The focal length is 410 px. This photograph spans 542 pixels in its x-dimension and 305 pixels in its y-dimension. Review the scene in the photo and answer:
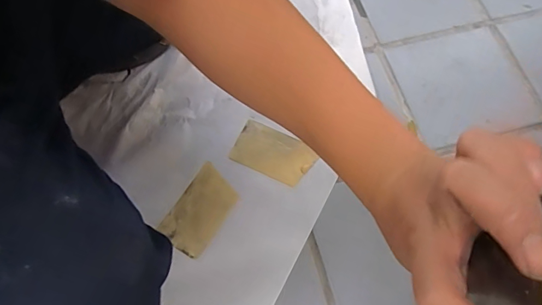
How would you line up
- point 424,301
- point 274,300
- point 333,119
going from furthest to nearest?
1. point 274,300
2. point 333,119
3. point 424,301

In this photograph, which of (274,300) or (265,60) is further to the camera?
(274,300)

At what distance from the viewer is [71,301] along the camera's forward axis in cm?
20.2

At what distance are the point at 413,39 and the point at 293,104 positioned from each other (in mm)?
498

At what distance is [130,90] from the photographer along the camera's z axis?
0.676 meters

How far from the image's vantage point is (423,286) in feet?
0.602

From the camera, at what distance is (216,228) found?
1.929ft

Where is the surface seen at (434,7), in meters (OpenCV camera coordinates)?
(0.294, -0.260, 0.742)

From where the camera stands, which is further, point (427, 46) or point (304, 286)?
point (427, 46)

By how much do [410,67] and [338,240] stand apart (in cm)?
32.0

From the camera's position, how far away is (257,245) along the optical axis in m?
0.581

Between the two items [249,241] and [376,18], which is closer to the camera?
[249,241]

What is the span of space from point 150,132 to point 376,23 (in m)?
0.434

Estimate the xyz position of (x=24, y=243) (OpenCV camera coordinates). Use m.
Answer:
(-0.126, 0.047, 0.211)

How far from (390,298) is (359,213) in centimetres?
12.1

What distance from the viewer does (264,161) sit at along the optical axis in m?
0.630

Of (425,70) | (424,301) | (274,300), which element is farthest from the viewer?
(425,70)

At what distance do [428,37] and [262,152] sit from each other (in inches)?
14.11

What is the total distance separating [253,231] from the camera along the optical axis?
1.925 ft

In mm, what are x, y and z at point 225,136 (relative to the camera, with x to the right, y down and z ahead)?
(-70, -25, 640)

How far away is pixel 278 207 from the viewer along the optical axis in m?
0.600

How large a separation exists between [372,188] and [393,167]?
0.065 ft

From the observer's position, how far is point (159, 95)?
2.196 feet
